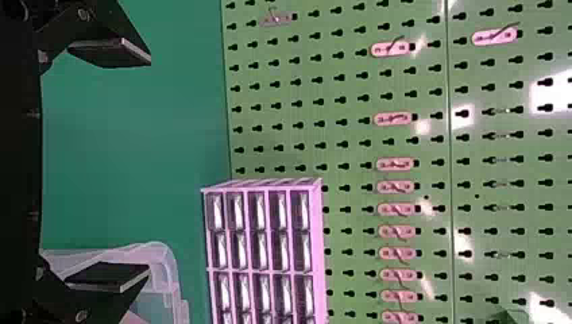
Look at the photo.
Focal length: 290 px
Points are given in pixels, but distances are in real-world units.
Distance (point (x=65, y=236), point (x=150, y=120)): 0.20 meters
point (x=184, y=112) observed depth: 0.54 meters
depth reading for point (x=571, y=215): 0.58 meters
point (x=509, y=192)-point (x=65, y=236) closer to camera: point (x=65, y=236)
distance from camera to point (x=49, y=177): 0.29 meters
